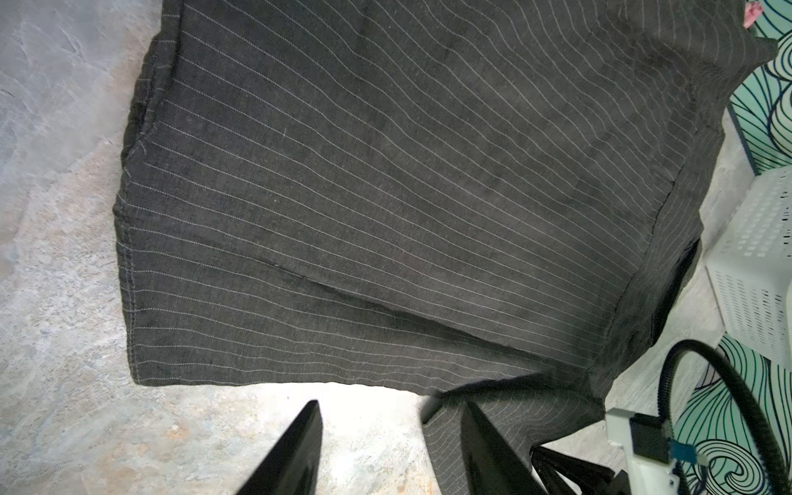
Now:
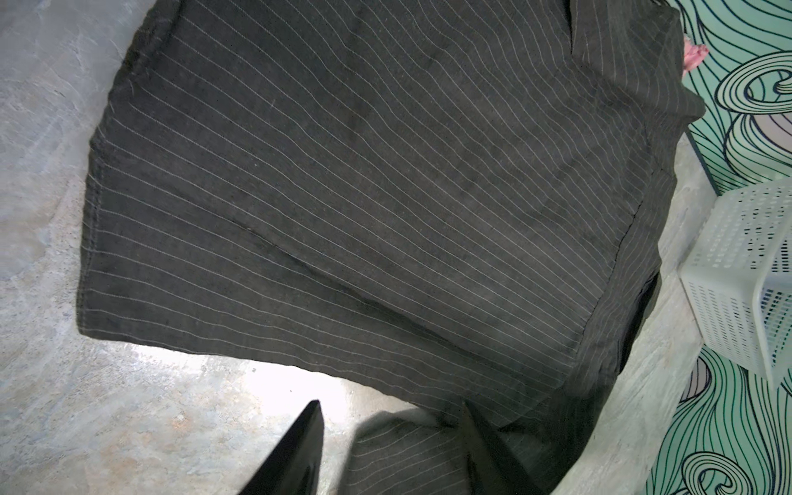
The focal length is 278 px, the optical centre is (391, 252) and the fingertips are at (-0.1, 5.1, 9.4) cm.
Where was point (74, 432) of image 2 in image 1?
[67, 446]
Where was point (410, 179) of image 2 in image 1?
[432, 185]
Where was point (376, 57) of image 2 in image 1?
[388, 58]
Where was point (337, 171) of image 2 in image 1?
[357, 190]
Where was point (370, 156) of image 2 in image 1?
[389, 169]
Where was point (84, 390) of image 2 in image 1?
[73, 405]
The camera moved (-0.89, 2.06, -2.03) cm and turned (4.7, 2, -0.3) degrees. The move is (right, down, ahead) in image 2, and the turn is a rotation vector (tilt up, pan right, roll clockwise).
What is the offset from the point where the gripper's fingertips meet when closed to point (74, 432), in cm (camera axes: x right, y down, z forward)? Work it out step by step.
Match in image 1: (67, 446)
Lens distortion: small
Without the rotation = (67, 446) rotated by (-4.7, -2, 0.3) degrees = (19, 490)
Disparity in y = 490 - 432 = 58 px
Pixels from centre = 490 - 252 = 238 px
Depth = (focal length × move down - pixels from centre × move ahead) / disparity = (278 × 2.06 - 238 × (-2.03)) / 58 = (572.68 - (-483.14)) / 58 = 1055.82 / 58 = 18.2 cm
Right of the camera ≈ -20.9 cm
Down from the camera ≈ 11.1 cm
Offset = (right, down, depth) - fingertips = (-20.9, 11.1, 18.2) - (-0.1, 5.1, 9.4) = (-20.8, 6.0, 8.8) cm
If I closed now, would that point be between the fingertips? no
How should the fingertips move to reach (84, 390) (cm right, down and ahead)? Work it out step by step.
Match in image 1: (73, 405)
Lens distortion: small
Without the rotation = (73, 405) rotated by (-4.7, -2, 0.3) degrees = (31, 442)
Disparity in x = 31 - 84 = -53 px
Pixels from centre = 31 - 391 = -360 px
Depth = (focal length × move right - pixels from centre × move ahead) / disparity = (278 × (-0.89) - (-360) × (-2.03)) / (-53) = (-247.42 - 730.8) / (-53) = -978.22 / (-53) = 18.5 cm
Right of the camera ≈ -20.5 cm
Down from the camera ≈ 8.6 cm
Offset = (right, down, depth) - fingertips = (-20.5, 8.6, 18.5) - (-0.1, 5.1, 9.4) = (-20.4, 3.5, 9.1) cm
If I closed now, would that point be between the fingertips? no
